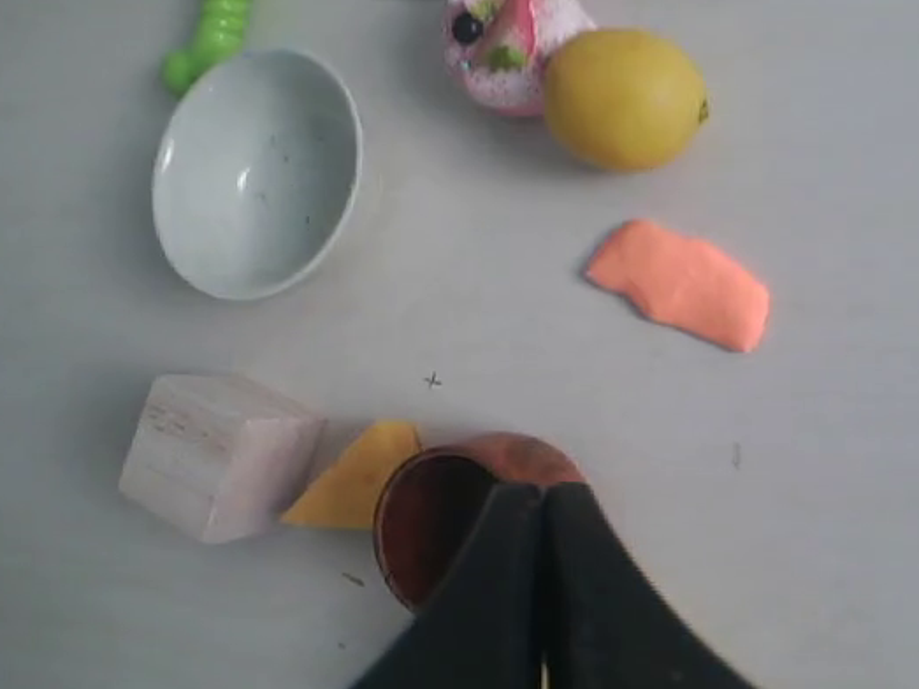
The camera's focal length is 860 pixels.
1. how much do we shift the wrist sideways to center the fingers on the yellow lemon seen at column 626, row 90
Right 3.7 centimeters
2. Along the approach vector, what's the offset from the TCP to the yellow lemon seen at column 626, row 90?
About 24.8 centimeters
